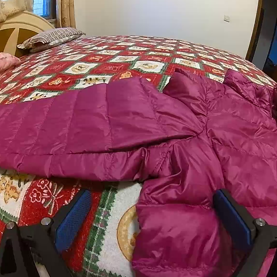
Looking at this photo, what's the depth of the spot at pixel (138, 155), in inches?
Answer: 4.5 inches, roughly.
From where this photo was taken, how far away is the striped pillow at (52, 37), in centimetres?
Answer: I'd estimate 79.7 centimetres.
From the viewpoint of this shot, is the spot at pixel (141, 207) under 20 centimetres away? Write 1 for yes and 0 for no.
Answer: 1
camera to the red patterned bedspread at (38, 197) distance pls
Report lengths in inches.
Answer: Depth: 3.7 inches.
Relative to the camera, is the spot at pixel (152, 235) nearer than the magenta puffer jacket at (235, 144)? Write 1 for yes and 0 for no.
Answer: 1
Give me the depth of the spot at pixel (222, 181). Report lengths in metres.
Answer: The depth is 0.095 metres.
